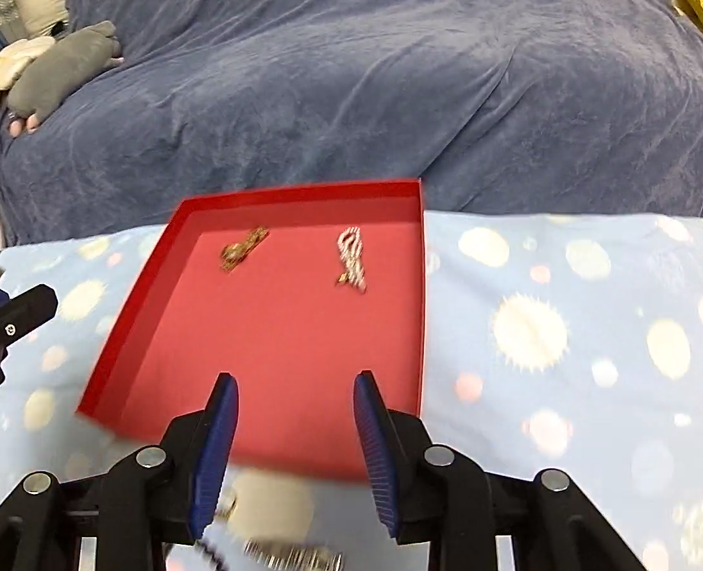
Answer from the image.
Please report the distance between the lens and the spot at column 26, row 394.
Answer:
About 291 mm.
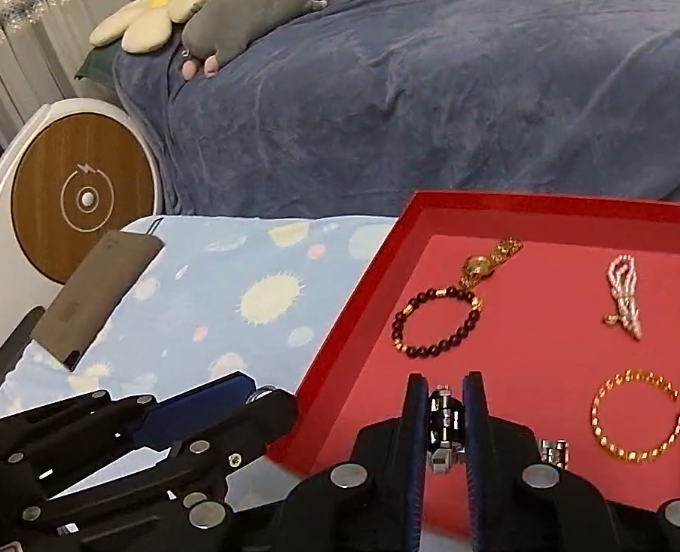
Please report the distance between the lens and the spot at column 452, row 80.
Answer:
About 719 mm.
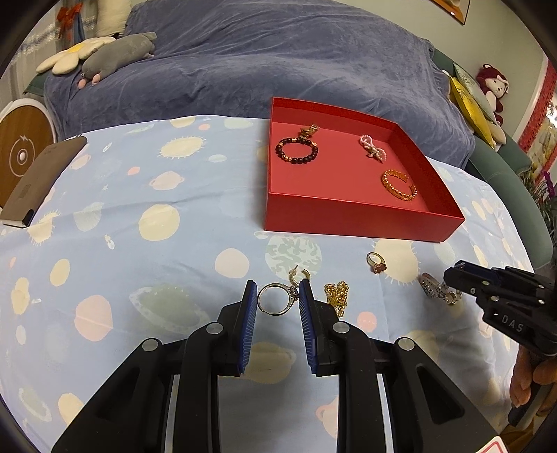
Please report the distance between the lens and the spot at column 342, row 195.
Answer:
About 251 mm.
